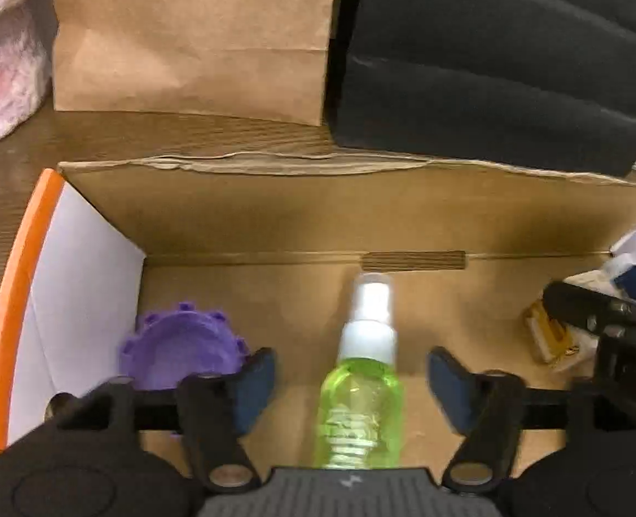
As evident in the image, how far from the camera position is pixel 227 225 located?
0.582 ft

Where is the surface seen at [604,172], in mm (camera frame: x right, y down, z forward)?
(236, -71, 274)

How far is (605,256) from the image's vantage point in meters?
0.225

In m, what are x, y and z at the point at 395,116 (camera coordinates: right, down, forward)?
(0.047, -0.088, 0.241)

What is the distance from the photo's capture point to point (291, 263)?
7.89 inches

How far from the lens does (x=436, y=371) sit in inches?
5.01

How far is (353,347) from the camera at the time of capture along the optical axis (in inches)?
6.04

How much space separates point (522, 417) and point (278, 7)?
0.229 metres

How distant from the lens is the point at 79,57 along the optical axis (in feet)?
0.759

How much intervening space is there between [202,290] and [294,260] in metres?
0.047

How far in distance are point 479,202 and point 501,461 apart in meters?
0.138

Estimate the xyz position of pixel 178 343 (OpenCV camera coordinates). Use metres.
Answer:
(-0.055, 0.033, 0.152)

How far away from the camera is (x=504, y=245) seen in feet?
0.682

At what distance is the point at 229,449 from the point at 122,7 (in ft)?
0.858

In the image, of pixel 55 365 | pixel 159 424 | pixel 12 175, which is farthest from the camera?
pixel 12 175

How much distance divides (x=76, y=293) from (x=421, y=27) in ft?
0.679

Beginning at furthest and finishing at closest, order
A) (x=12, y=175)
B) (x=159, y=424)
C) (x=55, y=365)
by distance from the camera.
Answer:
1. (x=12, y=175)
2. (x=55, y=365)
3. (x=159, y=424)

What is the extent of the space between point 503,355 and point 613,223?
4.35 inches

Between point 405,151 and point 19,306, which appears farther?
point 405,151

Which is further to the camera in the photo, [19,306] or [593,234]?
[593,234]

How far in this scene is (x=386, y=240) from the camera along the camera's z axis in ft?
0.642

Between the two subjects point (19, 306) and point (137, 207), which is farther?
point (137, 207)

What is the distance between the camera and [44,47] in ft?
0.771
